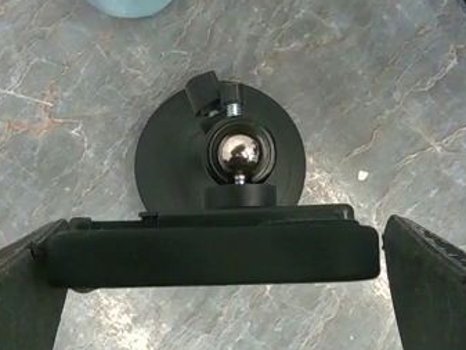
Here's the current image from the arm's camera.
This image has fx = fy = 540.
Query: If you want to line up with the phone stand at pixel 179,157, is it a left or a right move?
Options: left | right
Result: left
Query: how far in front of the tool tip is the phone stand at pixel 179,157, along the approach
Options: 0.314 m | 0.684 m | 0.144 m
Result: 0.144 m
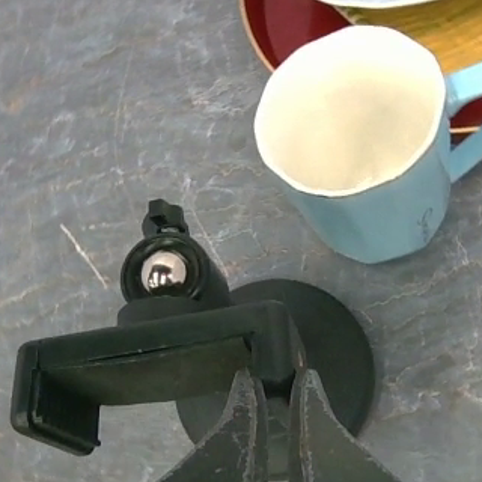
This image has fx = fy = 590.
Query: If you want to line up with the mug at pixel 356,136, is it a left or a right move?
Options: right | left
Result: right
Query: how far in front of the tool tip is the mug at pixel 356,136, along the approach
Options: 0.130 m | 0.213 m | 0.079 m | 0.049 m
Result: 0.130 m
